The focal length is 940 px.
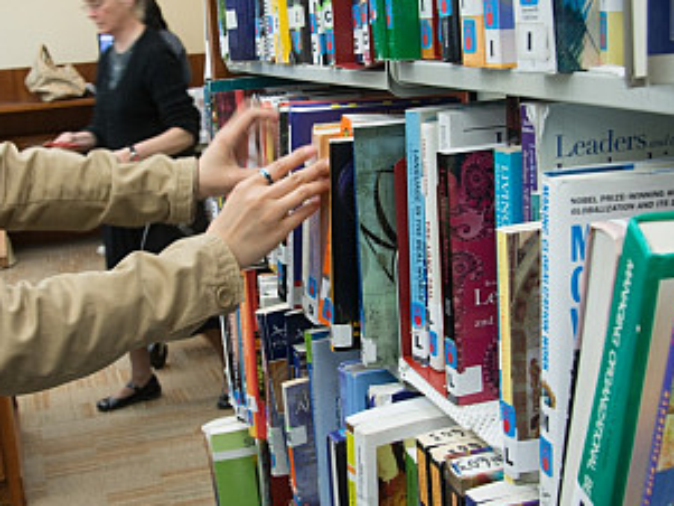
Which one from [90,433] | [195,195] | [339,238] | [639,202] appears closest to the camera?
[639,202]

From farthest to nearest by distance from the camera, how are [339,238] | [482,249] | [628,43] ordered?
[339,238]
[482,249]
[628,43]

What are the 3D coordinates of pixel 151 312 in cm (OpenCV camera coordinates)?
(-20, 6, 102)

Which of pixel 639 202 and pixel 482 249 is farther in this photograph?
pixel 482 249

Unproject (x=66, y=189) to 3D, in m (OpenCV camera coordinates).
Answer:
(-0.43, -0.10, 1.47)

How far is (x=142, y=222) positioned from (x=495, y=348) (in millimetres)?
682

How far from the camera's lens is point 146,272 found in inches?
40.7

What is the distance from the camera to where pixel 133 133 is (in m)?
3.39

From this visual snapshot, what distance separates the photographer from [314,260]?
4.23 feet

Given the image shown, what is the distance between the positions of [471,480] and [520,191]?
0.94ft

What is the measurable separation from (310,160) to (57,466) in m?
2.49

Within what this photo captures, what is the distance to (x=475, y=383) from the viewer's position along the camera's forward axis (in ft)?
3.25

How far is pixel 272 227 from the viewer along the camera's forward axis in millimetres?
1106

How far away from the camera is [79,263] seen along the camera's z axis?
581 centimetres

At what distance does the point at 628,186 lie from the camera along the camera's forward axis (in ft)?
2.43

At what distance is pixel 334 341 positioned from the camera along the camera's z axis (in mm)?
1212

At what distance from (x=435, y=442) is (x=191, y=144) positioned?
2.48m

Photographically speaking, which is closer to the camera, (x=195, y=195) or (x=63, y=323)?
(x=63, y=323)

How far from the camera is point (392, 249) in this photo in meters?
1.13

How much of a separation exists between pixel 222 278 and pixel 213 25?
0.96 m

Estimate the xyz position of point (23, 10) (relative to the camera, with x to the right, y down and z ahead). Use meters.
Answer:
(-2.19, -1.69, 6.32)

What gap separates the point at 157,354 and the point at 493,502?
343 centimetres

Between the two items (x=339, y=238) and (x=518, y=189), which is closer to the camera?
(x=518, y=189)
